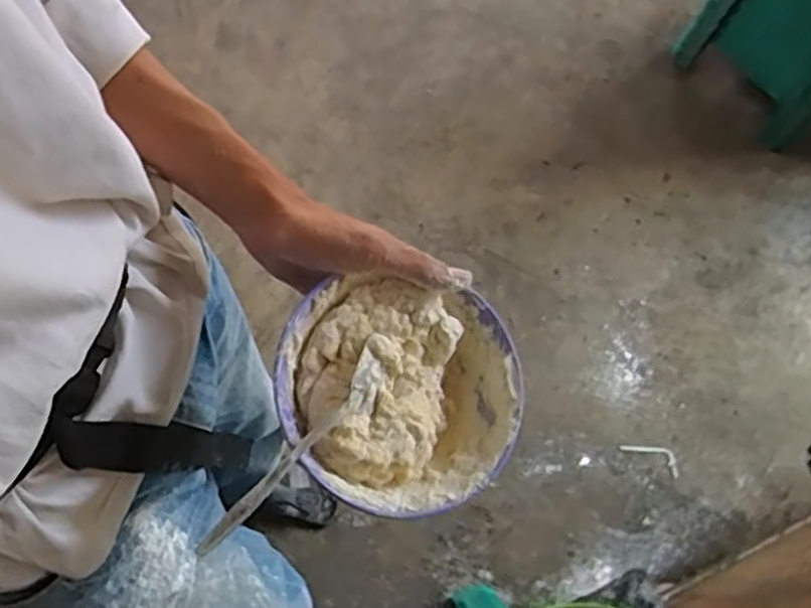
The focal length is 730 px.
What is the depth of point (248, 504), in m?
0.387
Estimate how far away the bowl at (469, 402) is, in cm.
44.0
